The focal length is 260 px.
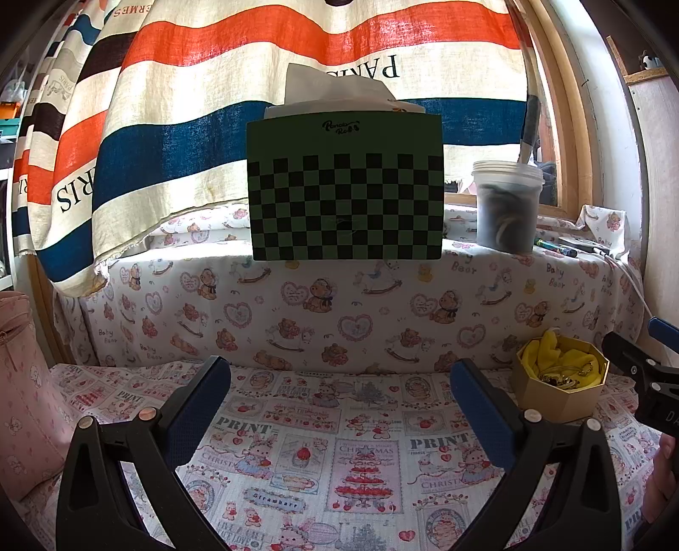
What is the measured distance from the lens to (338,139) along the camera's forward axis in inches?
7.57

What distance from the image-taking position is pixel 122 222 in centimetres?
16.6

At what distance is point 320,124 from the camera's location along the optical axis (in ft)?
0.618

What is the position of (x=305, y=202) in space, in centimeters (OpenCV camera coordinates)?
(-2.8, -6.8, 21.3)

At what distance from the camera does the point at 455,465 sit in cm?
15.4

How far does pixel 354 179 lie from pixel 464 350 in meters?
0.220

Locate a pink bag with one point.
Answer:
(21,402)

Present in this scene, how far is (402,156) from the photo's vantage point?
0.193m

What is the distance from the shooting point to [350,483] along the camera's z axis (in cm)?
15.0

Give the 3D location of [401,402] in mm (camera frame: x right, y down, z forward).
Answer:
(64, 121, 237)

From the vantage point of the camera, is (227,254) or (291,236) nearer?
(291,236)

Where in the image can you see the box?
(556, 399)

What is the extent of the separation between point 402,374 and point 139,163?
1.161 feet

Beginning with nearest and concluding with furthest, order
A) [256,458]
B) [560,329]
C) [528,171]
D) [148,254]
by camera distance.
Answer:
[256,458] < [528,171] < [560,329] < [148,254]

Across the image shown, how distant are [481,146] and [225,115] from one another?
299 mm

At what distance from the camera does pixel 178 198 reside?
0.235m

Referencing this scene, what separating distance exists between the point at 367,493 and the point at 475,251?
0.244 m

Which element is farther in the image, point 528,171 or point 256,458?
point 528,171

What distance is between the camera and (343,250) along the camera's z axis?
226mm
